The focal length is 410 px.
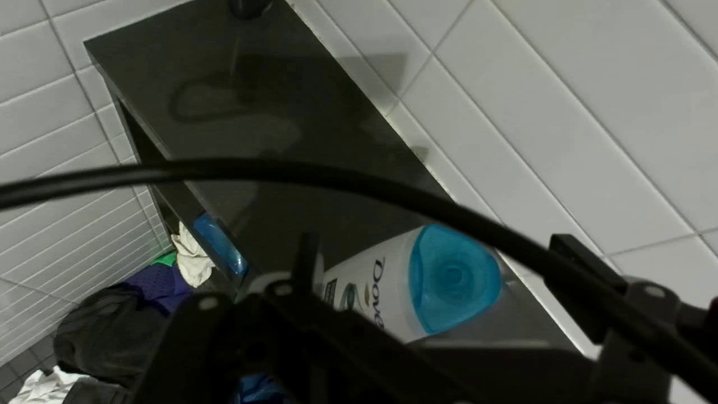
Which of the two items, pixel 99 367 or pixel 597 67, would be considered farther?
pixel 99 367

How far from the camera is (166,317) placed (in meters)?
1.185

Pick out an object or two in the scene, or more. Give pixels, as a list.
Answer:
- blue cap (458, 281)

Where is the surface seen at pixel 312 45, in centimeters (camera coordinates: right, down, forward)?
(-5.3, -17.8, 46.7)

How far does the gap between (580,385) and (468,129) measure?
1.057 feet

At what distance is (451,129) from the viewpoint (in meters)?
0.397

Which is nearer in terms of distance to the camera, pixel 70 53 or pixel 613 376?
pixel 613 376

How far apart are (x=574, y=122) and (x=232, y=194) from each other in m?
0.292

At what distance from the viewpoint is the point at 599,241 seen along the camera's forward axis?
0.345 meters

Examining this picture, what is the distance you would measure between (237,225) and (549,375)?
1.069 feet

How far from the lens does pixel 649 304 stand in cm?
10.8

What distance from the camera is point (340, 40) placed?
1.461 feet

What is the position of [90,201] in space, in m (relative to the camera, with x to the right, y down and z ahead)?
(-0.419, -0.001, 0.642)

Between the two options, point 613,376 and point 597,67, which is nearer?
point 613,376

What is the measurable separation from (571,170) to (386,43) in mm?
204

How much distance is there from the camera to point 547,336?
0.433 meters

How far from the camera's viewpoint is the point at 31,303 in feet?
2.699

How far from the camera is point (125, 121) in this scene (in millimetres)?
492
